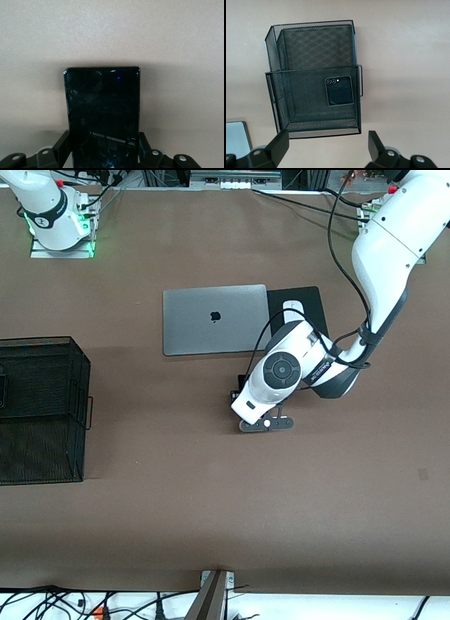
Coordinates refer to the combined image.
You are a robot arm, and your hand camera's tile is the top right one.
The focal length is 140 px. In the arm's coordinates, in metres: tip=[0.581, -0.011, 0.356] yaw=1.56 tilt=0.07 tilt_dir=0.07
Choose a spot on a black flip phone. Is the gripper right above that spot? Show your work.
Black flip phone: at (338, 90)
Spot straight below the gripper: (333, 91)
Error right in the picture ≈ 0.014 m
Error up in the picture ≈ 0.003 m
Picture right, in the arm's axes = (cos(yaw), sin(yaw)) = (cos(1.56), sin(1.56)) = (0.011, 1.000)
Picture up, in the arm's axes = (-sin(yaw), cos(yaw)) = (-1.000, 0.011)
Move = error right × picture right + error up × picture up = 0.014 × (0.011, 1.000) + 0.003 × (-1.000, 0.011) = (-0.003, 0.014) m
New position = tip + move = (0.581, -0.011) + (-0.003, 0.014) = (0.578, 0.003) m
Length of the move = √((-0.003)² + 0.014²) = 0.014 m
Lined up (within 0.02 m)? 0.014 < 0.02, so yes
